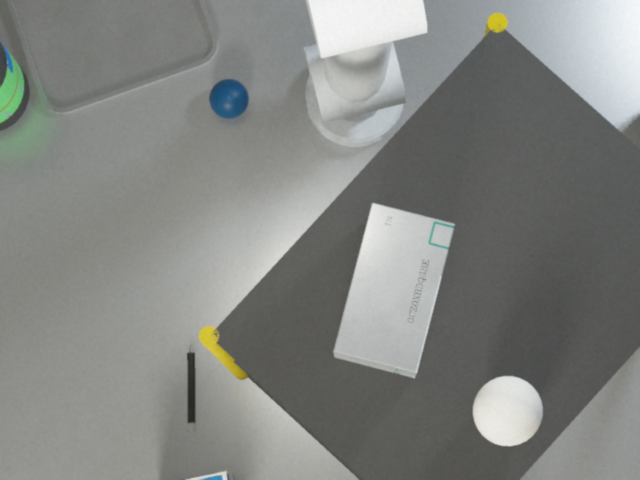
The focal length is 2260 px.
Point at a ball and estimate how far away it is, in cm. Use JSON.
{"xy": [507, 411], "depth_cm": 182.0}
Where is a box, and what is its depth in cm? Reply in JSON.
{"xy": [393, 290], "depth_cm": 181.2}
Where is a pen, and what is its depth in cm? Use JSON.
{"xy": [191, 389], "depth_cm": 240.4}
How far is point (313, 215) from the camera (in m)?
2.432
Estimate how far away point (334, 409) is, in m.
1.879
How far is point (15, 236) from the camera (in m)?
2.435
